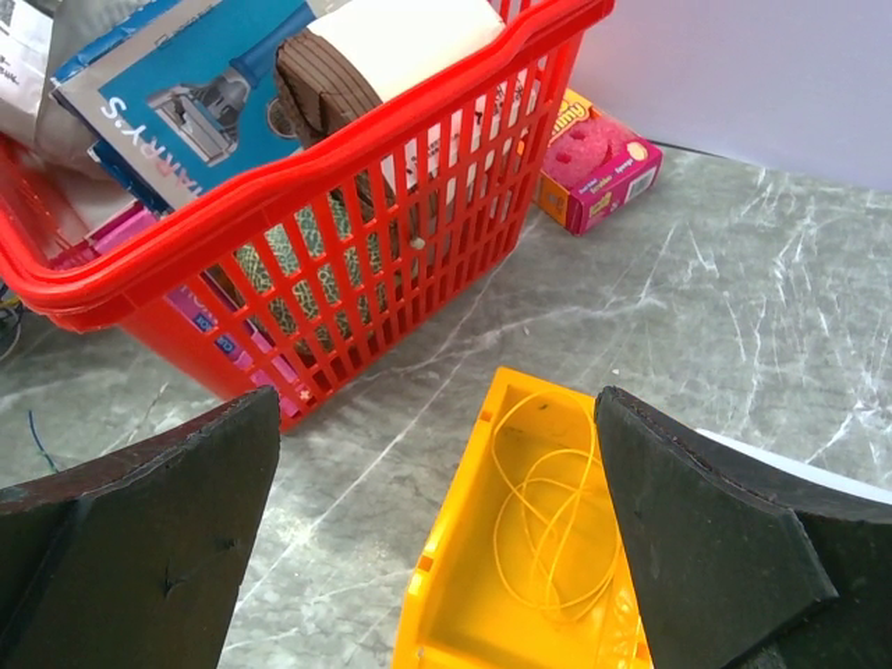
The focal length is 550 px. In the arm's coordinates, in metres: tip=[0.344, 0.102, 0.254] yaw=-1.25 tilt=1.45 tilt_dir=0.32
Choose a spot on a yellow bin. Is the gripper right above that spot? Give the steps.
Yellow bin: at (521, 581)
Going straight down, the gripper lands at: (463, 556)
Error right in the picture ≈ 0.035 m
Error up in the picture ≈ -0.011 m
Picture right, in the arm's axes = (cos(yaw), sin(yaw)) = (cos(-1.25), sin(-1.25)) = (0.315, -0.949)
Picture up, in the arm's axes = (-sin(yaw), cos(yaw)) = (0.949, 0.315)
Move = error right * picture right + error up * picture up = 0.035 * (0.315, -0.949) + (-0.011) * (0.949, 0.315) = (0.001, -0.037) m
Goal = tip + move = (0.344, 0.102) + (0.001, -0.037) = (0.345, 0.065) m
Distance to move = sqrt(0.001^2 + (-0.037)^2) = 0.037 m
Lined up (within 0.02 m)? 0.037 >= 0.02, so no
